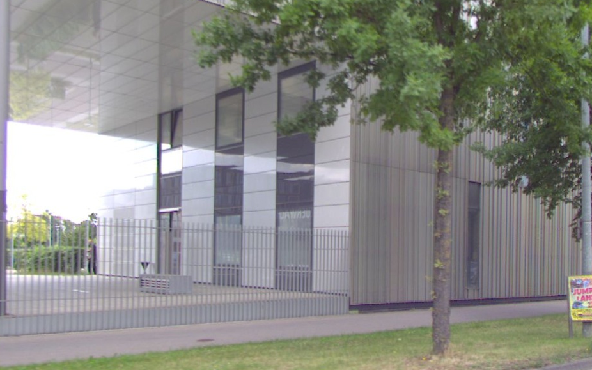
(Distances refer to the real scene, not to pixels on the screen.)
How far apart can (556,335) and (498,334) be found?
3.74 ft

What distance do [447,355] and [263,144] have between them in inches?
512

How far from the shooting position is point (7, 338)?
11.3 metres

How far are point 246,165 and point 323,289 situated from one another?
251 inches

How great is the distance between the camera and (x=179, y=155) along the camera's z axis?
83.4 ft

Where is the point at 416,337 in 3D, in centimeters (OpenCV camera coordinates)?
(245, 298, 1263)

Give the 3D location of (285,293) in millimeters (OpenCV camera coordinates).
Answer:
(-295, 2938, 17632)

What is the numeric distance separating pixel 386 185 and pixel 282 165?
3451 millimetres

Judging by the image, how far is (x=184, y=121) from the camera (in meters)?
25.1

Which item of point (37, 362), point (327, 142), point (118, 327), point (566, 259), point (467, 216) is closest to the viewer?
point (37, 362)

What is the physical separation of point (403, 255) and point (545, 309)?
5.12m

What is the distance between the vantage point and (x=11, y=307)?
1334 centimetres

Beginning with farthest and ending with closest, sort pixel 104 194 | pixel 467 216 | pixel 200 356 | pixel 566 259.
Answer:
pixel 104 194
pixel 566 259
pixel 467 216
pixel 200 356

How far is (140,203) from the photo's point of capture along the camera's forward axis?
2766cm

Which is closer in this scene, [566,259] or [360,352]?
[360,352]

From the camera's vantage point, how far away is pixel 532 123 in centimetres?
1812

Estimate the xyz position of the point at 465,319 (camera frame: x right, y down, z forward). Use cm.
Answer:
(432, 330, 1585)

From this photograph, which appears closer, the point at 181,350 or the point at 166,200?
the point at 181,350

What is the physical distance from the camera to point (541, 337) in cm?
1234

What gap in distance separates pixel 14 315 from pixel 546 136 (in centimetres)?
1348

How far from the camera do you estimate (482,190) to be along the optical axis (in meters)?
21.7

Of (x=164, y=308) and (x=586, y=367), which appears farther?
(x=164, y=308)

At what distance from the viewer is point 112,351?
1036 centimetres
